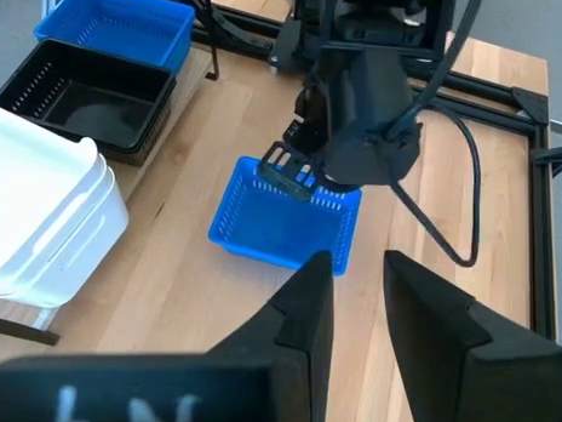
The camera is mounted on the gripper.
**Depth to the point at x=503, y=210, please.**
about 51.5 centimetres

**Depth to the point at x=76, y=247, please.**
about 37.0 centimetres

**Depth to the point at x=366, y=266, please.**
about 47.7 centimetres

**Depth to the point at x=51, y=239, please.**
about 32.7 centimetres

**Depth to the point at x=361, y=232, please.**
about 49.7 centimetres

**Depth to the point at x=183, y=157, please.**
about 53.7 centimetres

